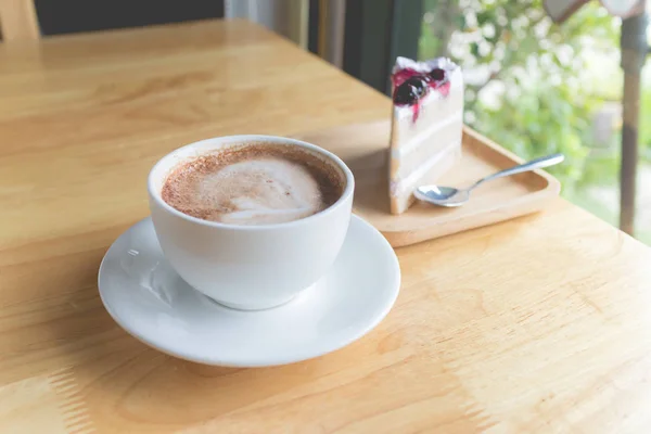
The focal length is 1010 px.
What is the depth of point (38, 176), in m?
0.681
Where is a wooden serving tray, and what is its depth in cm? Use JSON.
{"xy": [461, 175], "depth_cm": 69.3}
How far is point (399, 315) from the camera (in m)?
0.551
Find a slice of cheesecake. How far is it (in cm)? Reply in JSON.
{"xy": [423, 125], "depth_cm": 66.7}
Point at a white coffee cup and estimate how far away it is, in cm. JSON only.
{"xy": [250, 246], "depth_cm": 49.1}
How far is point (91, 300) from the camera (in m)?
0.556
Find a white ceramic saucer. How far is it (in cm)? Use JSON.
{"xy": [249, 331], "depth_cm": 50.7}
